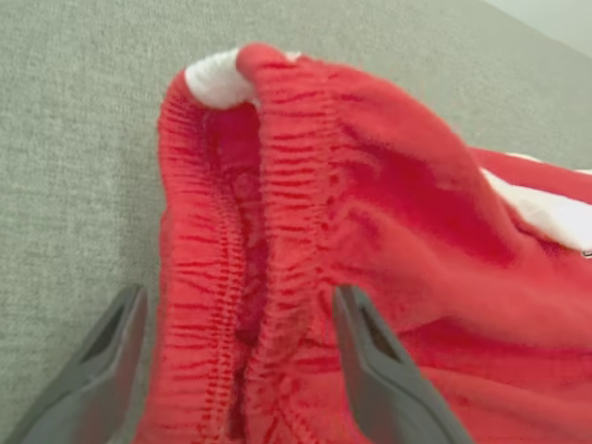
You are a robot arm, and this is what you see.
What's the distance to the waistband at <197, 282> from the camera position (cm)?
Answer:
9.6
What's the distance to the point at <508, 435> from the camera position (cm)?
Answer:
15.3
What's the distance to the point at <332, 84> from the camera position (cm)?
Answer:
10.3
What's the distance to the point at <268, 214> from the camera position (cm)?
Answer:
9.7
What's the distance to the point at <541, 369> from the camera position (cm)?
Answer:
17.0
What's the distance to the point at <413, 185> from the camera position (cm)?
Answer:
12.7
